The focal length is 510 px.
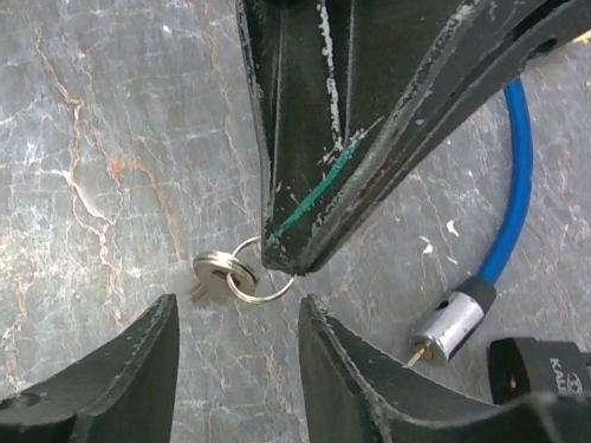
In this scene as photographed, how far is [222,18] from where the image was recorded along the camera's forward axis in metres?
0.350

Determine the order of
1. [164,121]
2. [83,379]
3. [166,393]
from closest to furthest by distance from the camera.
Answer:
[83,379], [166,393], [164,121]

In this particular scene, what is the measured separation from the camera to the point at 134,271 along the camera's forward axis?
27.0 cm

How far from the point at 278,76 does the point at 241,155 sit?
182mm

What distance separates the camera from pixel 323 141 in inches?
5.12

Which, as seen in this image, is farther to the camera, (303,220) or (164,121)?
(164,121)

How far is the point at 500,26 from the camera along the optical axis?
0.108m

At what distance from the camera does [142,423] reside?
3.36 inches

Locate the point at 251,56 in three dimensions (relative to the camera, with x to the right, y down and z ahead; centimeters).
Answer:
(-1.2, -4.2, 13.3)

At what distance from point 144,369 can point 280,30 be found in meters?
0.093

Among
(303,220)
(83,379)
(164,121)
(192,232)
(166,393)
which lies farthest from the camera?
(164,121)

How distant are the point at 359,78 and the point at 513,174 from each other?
0.928ft

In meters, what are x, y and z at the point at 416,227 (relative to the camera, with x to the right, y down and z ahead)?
(0.077, 0.004, 0.337)

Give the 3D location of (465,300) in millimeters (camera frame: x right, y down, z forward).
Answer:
(96, 46, 300)

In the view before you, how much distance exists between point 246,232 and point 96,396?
22.7cm

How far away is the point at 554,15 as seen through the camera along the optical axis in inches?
4.51

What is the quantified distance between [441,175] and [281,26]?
24.5cm

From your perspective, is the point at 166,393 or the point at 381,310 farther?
the point at 381,310

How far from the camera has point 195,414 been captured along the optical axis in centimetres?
25.4

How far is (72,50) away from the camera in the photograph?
1.007 feet

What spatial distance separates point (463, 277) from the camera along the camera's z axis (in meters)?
0.334

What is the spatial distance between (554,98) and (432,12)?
0.353 metres

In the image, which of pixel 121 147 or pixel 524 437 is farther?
pixel 121 147
